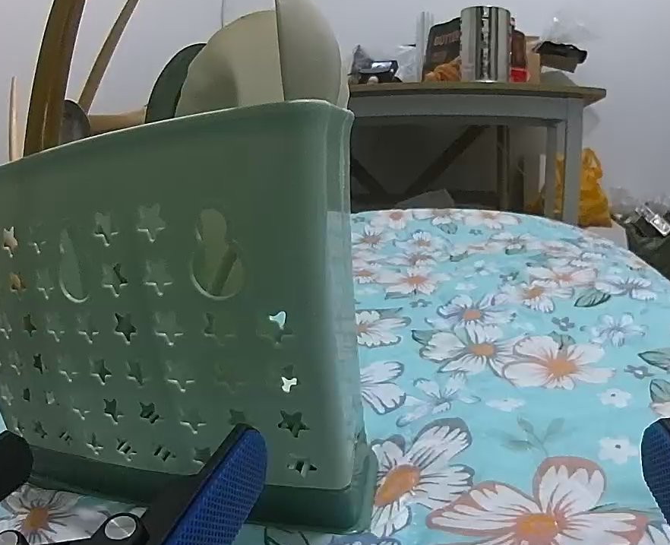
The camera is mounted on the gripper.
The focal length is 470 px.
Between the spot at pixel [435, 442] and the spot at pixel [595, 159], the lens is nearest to the spot at pixel [435, 442].
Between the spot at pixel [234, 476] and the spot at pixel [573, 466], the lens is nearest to the spot at pixel [234, 476].
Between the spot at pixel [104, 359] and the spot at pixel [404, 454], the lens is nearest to the spot at pixel [104, 359].
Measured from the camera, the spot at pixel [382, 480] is 17.1 cm away.
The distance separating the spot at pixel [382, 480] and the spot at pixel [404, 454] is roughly 1.8 cm.
